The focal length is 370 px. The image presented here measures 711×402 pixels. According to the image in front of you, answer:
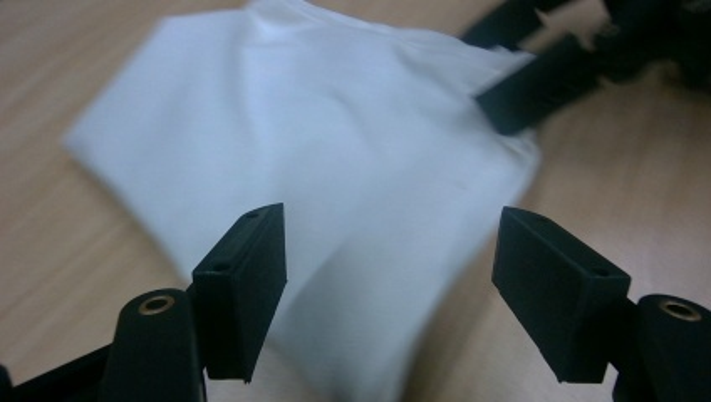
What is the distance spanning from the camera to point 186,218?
163mm

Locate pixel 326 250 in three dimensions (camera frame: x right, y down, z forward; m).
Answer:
(-0.011, 0.019, 0.141)

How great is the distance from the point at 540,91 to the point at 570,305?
0.313ft

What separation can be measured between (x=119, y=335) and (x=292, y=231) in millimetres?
94

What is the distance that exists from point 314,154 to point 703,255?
0.530 ft

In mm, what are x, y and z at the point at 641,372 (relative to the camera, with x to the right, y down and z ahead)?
(45, 27, 57)

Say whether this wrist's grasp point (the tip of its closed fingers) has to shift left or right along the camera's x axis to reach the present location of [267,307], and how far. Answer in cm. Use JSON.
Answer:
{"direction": "left", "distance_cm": 3.0}

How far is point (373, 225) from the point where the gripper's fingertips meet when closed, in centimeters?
3.1

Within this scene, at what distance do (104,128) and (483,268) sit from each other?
0.207 meters

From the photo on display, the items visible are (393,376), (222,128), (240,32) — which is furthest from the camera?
(240,32)

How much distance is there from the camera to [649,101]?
18.0 centimetres

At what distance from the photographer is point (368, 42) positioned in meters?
0.204

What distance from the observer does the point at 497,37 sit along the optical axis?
0.188 meters

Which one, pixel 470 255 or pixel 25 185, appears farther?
pixel 25 185

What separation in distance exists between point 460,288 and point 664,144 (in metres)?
0.121

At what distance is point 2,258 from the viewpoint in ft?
0.543

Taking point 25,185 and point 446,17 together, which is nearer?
point 25,185

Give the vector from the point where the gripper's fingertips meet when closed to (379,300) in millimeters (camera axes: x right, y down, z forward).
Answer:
(-1, 29, 22)

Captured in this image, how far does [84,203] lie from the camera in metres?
0.178

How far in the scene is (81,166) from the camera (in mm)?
191

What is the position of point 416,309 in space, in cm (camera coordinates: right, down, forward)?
(2.2, 3.9, 13.3)

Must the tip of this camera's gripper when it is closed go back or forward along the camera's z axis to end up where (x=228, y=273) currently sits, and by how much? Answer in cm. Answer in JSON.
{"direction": "back", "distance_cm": 4.7}

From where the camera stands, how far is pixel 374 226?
0.144 meters

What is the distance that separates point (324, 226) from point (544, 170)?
10.3cm

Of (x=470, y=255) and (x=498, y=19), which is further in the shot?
(x=498, y=19)

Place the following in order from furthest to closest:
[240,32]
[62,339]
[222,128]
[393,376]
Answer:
[240,32] > [222,128] > [62,339] > [393,376]

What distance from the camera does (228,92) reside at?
0.634ft
